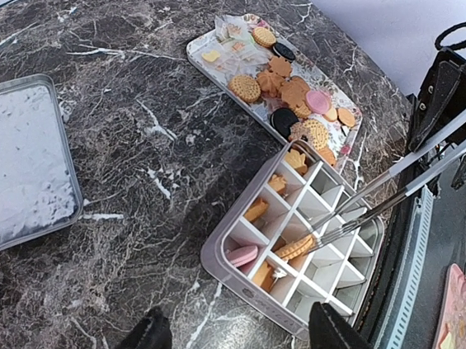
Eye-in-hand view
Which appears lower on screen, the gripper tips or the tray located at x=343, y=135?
The gripper tips are lower in the shot.
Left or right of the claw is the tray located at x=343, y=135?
In the photo, the tray located at x=343, y=135 is found to the right of the gripper.
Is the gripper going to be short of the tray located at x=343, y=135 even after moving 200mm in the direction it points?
yes
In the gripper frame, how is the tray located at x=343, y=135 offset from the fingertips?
In the tool frame, the offset from the fingertips to the tray located at x=343, y=135 is 185mm right, 49mm down and 390mm forward.
